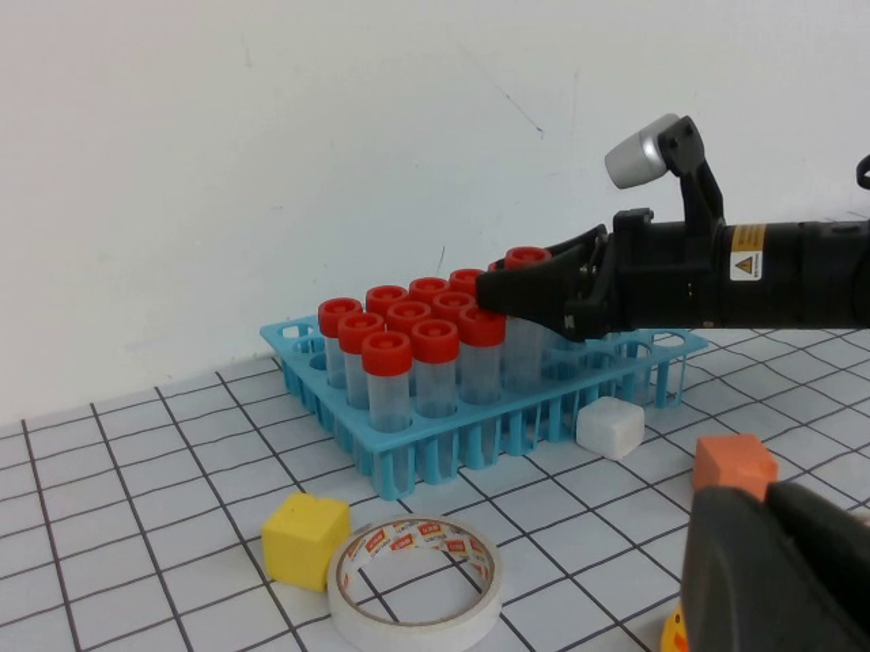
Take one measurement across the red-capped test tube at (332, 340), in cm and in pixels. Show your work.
True size ~ 5.4 cm
Endpoints: (326, 371), (343, 297)
Apparent size = sqrt((343 - 326)**2 + (371 - 297)**2) = 76 px
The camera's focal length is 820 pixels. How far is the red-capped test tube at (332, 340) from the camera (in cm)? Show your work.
Depth = focal length * true size / apparent size = 820 * 5.4 / 76 = 58.3 cm
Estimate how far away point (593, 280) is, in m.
0.462
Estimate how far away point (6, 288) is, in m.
0.604
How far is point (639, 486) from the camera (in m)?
0.545
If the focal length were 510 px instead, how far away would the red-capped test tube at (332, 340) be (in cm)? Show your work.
Depth = focal length * true size / apparent size = 510 * 5.4 / 76 = 36.2 cm
